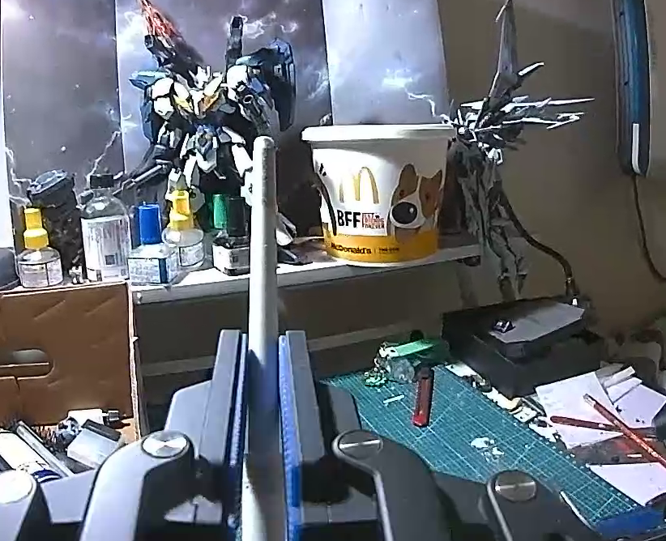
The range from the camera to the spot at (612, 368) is 53.4 centimeters.
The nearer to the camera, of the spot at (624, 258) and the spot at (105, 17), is the spot at (105, 17).
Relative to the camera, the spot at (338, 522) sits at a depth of 7.1 centimeters.
